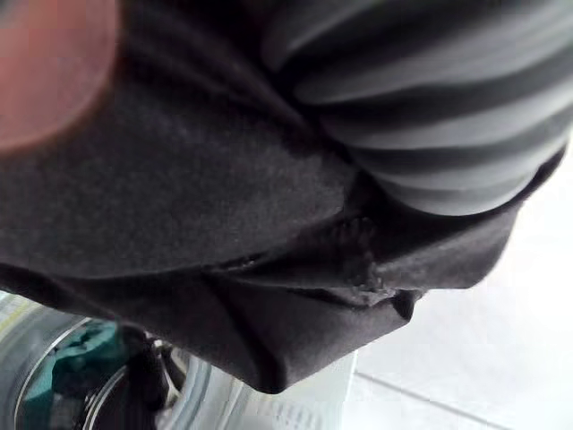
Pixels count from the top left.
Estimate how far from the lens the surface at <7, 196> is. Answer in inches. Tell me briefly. Looking through the camera, the surface at <7, 196> is about 2in away.
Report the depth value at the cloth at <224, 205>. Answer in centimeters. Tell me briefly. Measured from the camera, the cloth at <224, 205> is 6cm away.
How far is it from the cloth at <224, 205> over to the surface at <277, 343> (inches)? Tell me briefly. The cloth at <224, 205> and the surface at <277, 343> sit about 2in from each other.
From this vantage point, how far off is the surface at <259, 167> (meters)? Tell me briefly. Relative to the camera, the surface at <259, 167> sits at a depth of 0.06m.
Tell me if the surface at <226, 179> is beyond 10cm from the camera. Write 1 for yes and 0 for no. 0
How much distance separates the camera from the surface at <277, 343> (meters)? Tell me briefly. The surface at <277, 343> has a depth from the camera of 0.09m.
